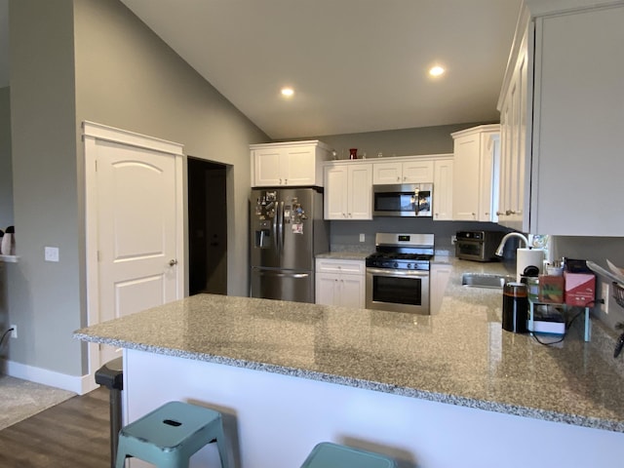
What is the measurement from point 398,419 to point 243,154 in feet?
13.4

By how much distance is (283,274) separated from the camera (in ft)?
15.3

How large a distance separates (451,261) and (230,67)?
10.3 feet

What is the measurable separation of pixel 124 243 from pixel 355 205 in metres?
2.69

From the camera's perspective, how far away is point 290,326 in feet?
5.34

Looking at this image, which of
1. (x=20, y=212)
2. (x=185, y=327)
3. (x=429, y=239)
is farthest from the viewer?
(x=429, y=239)

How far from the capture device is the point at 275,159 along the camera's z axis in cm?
481

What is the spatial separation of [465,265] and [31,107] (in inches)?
163

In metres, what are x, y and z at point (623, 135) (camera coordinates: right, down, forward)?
(0.98, -0.31, 1.17)

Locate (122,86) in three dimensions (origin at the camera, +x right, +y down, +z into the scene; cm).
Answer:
(-160, -124, 315)

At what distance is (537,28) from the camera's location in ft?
4.13

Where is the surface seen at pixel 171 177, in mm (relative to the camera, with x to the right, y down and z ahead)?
(-1394, -555, 3693)

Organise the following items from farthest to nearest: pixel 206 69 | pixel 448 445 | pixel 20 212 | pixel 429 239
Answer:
pixel 429 239 → pixel 206 69 → pixel 20 212 → pixel 448 445

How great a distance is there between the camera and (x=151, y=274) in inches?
139

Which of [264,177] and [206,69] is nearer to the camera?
[206,69]

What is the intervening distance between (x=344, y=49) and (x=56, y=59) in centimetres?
233

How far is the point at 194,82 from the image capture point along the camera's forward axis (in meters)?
3.94

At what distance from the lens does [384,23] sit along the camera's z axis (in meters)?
3.03

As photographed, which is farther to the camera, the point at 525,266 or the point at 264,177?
the point at 264,177

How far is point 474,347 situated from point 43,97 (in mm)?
3461

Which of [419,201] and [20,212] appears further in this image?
[419,201]

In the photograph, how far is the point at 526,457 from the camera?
1104 millimetres

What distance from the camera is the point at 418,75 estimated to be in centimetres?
366
